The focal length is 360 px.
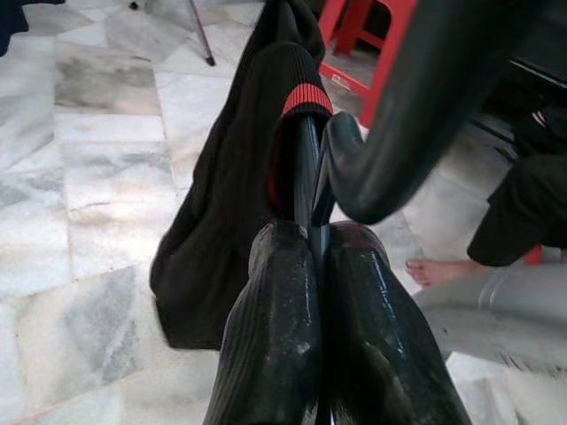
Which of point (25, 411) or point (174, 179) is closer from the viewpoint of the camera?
point (25, 411)

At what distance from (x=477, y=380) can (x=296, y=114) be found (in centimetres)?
97.2

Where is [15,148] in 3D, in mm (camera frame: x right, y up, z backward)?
(-749, 175, -973)

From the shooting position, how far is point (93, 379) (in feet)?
2.38

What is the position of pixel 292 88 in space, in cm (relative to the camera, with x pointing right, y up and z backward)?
(0.2, 4.5, -13.2)

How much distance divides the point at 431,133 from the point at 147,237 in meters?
0.93

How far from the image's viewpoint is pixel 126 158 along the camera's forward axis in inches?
39.90

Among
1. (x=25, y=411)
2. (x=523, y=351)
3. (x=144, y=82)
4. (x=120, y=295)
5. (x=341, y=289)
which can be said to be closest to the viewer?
(x=341, y=289)

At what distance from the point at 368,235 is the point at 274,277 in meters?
0.03

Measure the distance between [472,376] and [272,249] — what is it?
986mm

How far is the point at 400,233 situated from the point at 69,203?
920 millimetres

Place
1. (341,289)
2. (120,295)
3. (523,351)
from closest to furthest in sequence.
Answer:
(341,289) → (523,351) → (120,295)

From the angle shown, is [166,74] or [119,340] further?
[166,74]

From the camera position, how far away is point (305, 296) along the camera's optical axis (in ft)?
0.20

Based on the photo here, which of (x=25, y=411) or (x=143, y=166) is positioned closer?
(x=25, y=411)

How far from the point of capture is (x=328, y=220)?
82 millimetres

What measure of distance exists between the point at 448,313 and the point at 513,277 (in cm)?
8.5

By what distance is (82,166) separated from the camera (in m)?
0.98

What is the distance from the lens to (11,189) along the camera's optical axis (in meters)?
0.91

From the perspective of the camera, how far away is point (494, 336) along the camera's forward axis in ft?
1.16

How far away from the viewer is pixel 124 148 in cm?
103.1

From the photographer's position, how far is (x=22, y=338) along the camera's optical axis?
0.74m

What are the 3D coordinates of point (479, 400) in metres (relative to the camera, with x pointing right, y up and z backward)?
(0.450, -0.443, -0.832)
